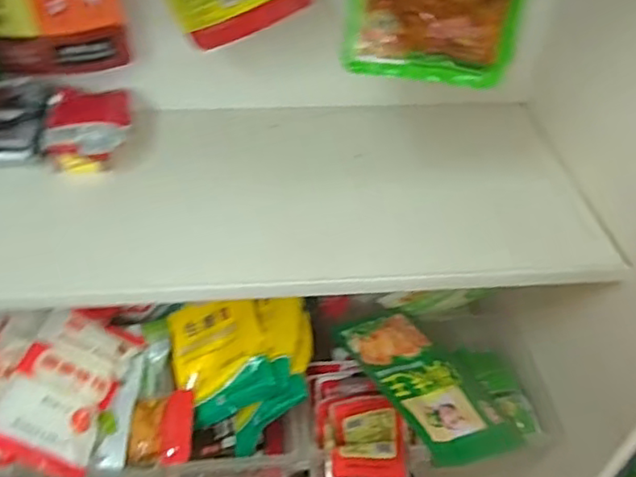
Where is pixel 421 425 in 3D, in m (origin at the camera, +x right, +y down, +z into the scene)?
(0.108, 0.195, 0.646)

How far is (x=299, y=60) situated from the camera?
2.533ft

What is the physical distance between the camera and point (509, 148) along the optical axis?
27.76 inches

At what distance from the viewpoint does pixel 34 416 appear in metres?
0.649

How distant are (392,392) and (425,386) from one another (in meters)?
0.041

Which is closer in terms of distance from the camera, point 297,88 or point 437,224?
point 437,224

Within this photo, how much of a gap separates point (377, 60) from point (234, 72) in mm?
292

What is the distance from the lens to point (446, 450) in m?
0.649

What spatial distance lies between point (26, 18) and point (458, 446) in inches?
24.44

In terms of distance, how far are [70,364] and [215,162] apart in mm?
279

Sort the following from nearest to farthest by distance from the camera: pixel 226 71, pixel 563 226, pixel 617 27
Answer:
pixel 617 27
pixel 563 226
pixel 226 71

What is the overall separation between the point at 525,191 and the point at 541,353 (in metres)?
0.210

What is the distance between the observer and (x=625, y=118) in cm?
60.8

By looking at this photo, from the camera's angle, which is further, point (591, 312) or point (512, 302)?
point (512, 302)

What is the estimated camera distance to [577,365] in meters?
0.700

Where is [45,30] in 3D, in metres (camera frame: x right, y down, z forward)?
(-0.270, -0.207, 0.611)

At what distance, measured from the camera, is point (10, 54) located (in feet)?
2.079

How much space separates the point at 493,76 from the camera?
1.743 feet

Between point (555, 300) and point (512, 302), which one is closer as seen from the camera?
point (555, 300)

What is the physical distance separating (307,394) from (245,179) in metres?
0.254

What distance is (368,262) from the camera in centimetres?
71.2

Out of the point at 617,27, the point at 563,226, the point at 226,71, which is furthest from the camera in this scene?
the point at 226,71

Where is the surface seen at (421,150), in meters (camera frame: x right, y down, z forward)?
(0.117, -0.100, 0.713)
